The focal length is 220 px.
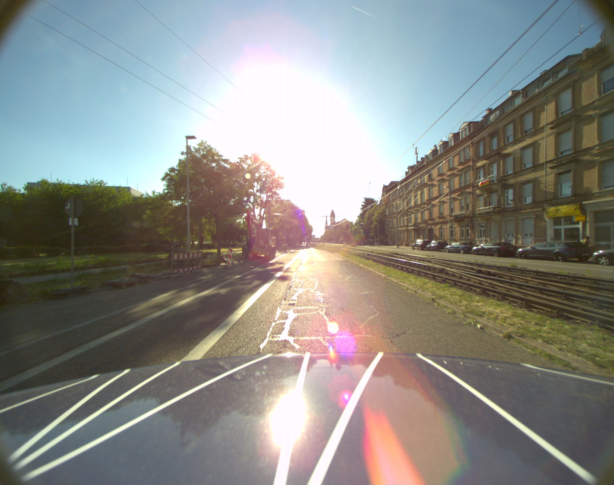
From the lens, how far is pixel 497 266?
1200 cm

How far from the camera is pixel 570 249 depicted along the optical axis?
1487 cm

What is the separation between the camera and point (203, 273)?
12.2m

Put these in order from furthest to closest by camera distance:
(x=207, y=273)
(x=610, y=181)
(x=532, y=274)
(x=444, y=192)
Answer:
(x=444, y=192) > (x=610, y=181) > (x=207, y=273) > (x=532, y=274)

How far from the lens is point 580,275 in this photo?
28.4 ft

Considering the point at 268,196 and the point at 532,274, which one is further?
the point at 268,196

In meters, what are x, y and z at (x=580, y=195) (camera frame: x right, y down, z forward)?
(22.33, -4.01, 17.69)

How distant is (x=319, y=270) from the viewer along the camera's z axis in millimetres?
12376

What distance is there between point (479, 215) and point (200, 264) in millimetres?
31870

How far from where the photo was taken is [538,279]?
8464 millimetres

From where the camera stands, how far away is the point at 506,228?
24790mm

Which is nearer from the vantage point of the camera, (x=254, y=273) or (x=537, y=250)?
(x=254, y=273)

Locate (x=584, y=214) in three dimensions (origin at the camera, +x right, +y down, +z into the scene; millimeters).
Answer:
(22325, -2447, 17433)

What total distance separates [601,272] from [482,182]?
20.3 meters

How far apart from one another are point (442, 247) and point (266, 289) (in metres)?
30.1

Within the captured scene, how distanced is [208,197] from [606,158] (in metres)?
30.0

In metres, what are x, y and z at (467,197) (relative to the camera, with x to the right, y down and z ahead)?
(22.82, -6.77, 30.83)

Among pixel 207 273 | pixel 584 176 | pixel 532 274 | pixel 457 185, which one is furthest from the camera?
pixel 457 185

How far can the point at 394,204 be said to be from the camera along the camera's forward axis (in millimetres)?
58582

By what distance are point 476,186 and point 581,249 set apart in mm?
16874

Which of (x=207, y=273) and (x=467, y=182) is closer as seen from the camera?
(x=207, y=273)

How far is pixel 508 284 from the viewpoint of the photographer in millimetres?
7019

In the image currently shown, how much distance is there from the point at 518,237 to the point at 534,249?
8.00m
